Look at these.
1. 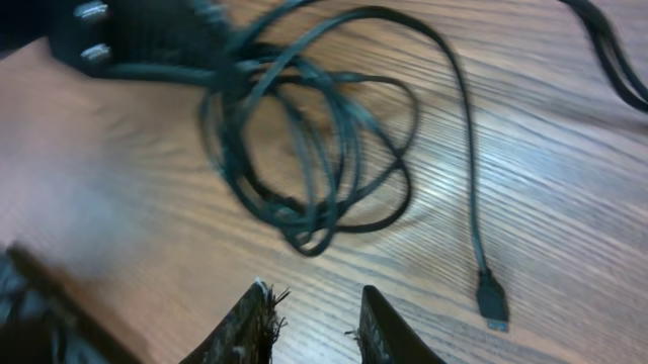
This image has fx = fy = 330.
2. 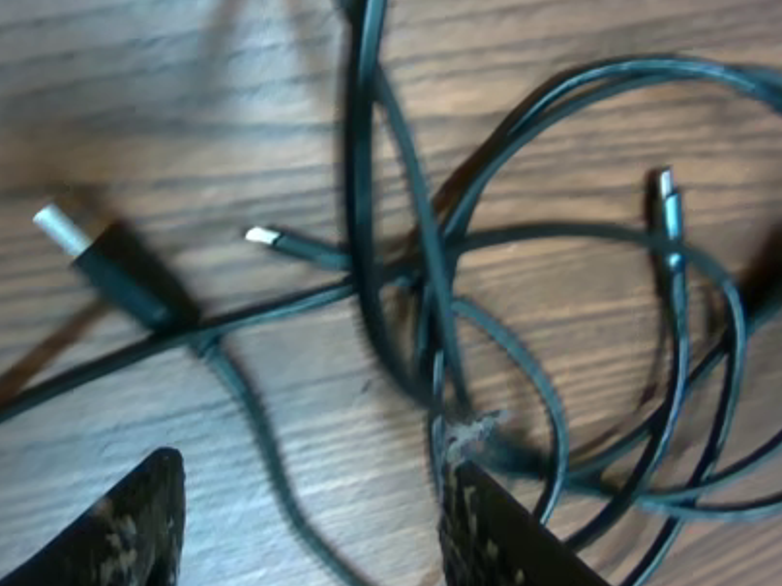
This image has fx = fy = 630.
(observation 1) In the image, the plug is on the right.
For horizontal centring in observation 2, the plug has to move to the right.
